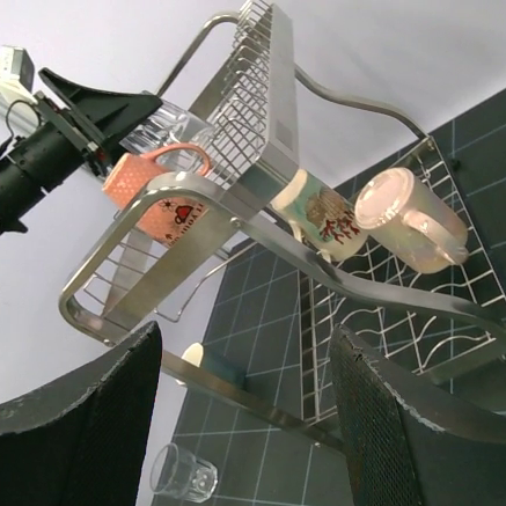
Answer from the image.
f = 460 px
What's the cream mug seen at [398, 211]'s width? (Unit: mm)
81
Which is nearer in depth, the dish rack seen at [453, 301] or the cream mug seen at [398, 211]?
dish rack
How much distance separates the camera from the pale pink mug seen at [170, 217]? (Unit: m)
0.418
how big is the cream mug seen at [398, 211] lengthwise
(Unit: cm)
13.8
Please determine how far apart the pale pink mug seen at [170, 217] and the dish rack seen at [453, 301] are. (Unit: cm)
25.9
